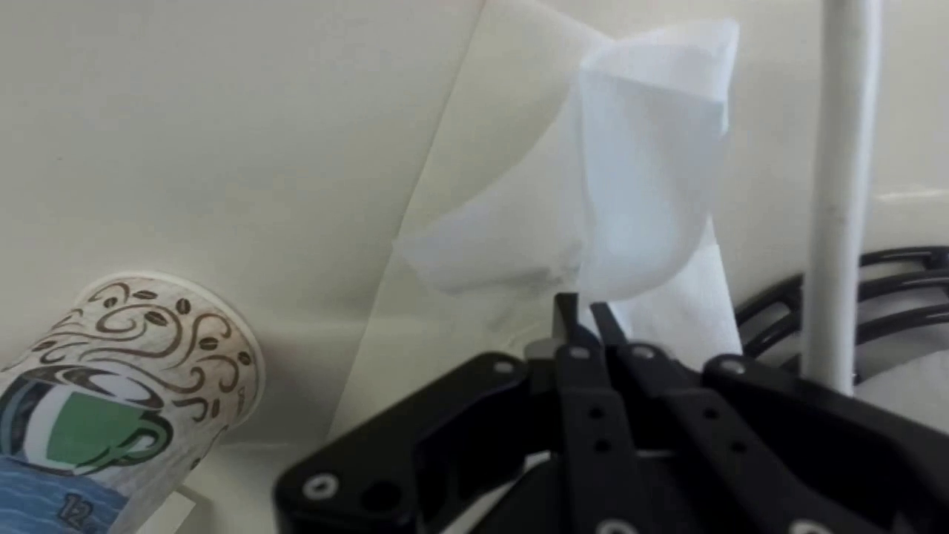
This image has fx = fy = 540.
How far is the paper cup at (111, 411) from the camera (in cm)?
19.2
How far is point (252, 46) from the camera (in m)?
0.191
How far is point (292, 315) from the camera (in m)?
0.238
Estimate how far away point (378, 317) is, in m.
0.236
